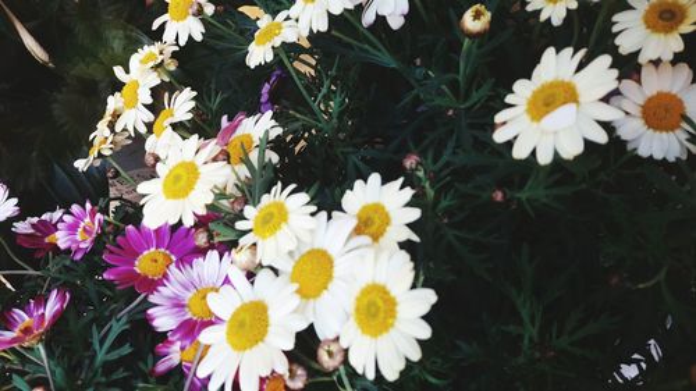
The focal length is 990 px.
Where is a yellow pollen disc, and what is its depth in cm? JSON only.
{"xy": [375, 310], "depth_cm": 28.3}
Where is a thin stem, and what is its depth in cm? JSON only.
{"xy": [301, 85], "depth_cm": 38.6}
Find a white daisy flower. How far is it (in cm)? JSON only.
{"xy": [558, 106], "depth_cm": 28.9}
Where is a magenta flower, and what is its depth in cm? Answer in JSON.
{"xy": [148, 256], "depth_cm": 37.1}
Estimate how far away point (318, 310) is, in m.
0.29
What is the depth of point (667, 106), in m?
0.30
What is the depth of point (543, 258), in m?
0.34
